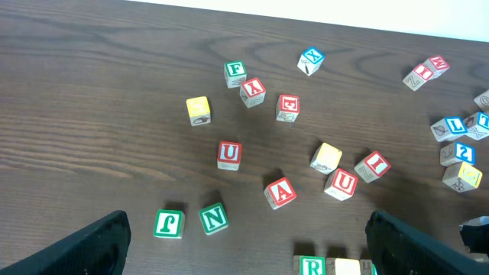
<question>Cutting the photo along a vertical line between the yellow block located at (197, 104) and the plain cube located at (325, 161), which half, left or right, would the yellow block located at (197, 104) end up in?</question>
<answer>left</answer>
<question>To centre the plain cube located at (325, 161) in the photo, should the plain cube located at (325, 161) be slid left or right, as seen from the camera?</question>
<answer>left</answer>
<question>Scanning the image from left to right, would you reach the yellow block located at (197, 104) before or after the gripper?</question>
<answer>before</answer>
